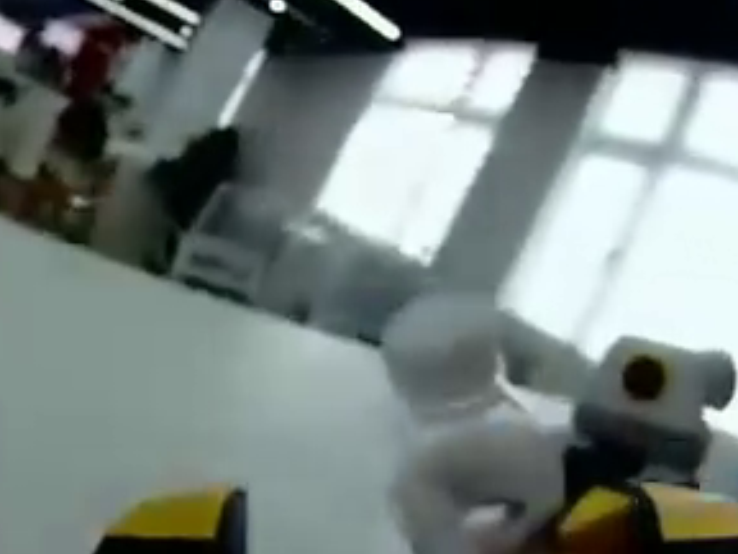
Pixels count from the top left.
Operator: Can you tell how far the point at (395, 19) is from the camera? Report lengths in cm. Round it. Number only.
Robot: 450
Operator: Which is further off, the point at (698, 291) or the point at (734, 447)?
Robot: point at (698, 291)
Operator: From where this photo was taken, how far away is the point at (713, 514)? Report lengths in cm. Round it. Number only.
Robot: 8
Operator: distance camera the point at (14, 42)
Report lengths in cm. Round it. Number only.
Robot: 249
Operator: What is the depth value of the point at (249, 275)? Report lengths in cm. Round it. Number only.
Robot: 297
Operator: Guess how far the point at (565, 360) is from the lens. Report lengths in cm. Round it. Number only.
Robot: 269
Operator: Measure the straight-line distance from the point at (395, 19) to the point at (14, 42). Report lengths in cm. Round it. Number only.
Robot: 323
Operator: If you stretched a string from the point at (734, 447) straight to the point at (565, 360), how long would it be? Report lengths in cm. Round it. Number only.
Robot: 102
